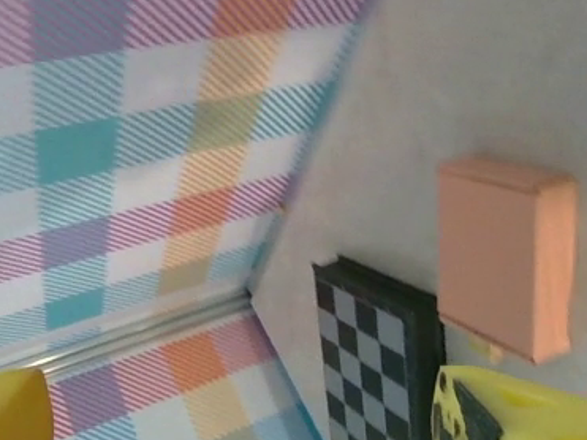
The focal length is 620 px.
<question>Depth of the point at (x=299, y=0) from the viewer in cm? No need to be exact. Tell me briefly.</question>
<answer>The camera depth at the point at (x=299, y=0) is 62 centimeters.</answer>
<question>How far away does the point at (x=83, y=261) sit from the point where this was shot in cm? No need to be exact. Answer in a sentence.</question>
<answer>The point at (x=83, y=261) lies at roughly 82 centimeters from the camera.</answer>
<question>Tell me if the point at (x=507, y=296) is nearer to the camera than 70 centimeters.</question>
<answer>yes</answer>
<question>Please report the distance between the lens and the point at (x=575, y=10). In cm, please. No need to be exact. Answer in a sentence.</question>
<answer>The point at (x=575, y=10) lies at roughly 46 centimeters from the camera.</answer>
